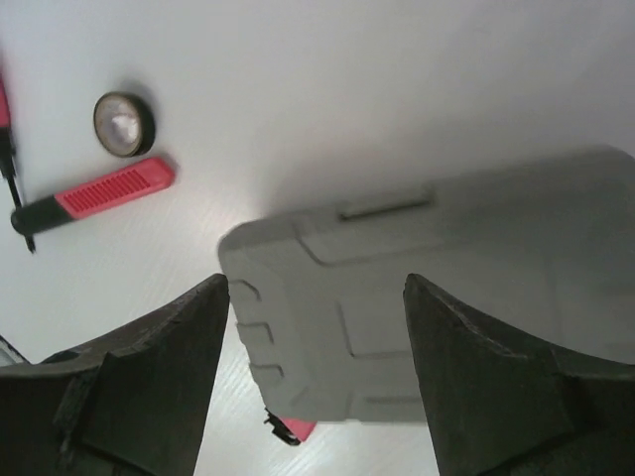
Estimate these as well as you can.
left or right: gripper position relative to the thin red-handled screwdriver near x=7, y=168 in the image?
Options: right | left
right
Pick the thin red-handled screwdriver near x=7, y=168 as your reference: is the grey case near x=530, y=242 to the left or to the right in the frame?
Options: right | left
right
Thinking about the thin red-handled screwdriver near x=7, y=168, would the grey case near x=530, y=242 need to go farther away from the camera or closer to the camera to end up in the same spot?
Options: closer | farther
farther
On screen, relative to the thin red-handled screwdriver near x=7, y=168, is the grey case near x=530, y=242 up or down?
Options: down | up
down
